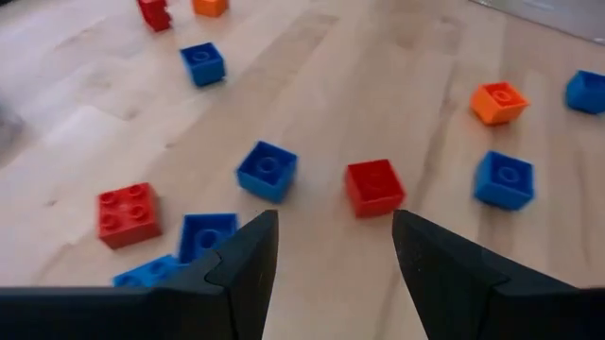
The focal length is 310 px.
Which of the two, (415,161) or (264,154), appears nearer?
(264,154)

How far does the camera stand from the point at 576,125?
0.921ft

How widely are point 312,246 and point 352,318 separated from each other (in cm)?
4.8

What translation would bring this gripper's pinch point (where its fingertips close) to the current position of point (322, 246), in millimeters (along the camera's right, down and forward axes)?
(1, 29, 90)

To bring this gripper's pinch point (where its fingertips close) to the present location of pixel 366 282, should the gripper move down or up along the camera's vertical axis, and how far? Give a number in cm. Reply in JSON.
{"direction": "down", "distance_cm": 4.8}

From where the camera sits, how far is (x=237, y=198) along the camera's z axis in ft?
0.711

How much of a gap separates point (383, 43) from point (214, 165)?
0.775ft

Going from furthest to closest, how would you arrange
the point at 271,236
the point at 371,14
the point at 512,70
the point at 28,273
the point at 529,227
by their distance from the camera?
the point at 371,14 → the point at 512,70 → the point at 529,227 → the point at 28,273 → the point at 271,236

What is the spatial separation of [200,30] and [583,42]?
1.492 feet

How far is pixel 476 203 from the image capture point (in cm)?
22.5

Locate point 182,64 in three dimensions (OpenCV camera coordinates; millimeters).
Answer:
(-121, -107, 302)

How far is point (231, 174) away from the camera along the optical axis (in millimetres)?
228

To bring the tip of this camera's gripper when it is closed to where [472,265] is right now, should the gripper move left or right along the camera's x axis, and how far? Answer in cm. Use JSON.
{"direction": "right", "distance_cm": 2.6}

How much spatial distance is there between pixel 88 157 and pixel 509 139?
34.5 centimetres

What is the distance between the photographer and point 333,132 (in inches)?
10.19

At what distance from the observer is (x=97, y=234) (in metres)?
0.176

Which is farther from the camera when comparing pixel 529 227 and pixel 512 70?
pixel 512 70

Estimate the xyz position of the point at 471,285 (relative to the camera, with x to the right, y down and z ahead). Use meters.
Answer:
(0.034, 0.023, 0.062)

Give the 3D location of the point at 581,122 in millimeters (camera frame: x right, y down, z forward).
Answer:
(259, -47, 284)

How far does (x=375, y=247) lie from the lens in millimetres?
201

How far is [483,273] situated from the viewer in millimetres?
62

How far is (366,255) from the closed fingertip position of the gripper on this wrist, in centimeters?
9.9

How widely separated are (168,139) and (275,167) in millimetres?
99

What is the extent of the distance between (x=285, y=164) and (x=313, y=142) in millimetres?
45

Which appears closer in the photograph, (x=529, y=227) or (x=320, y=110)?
(x=529, y=227)

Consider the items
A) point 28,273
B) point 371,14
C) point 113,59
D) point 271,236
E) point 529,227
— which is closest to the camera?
point 271,236

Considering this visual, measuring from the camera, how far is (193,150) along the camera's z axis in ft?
0.786
